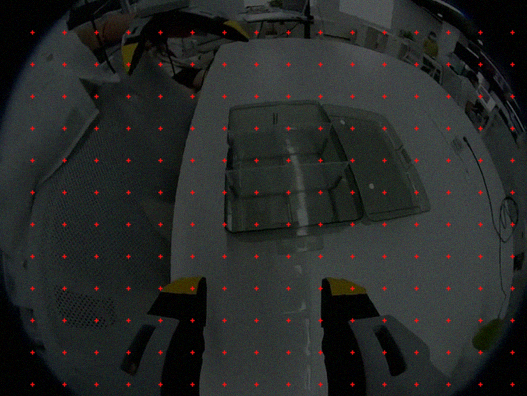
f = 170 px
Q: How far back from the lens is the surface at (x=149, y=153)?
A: About 20.6 cm
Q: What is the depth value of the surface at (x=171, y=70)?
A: About 82.1 cm
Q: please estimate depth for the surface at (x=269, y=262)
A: About 16.5 cm
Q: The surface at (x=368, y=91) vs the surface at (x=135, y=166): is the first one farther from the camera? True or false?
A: True
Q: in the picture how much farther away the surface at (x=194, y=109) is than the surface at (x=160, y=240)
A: About 11.1 cm
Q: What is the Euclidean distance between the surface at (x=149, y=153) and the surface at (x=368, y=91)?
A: About 45.4 cm
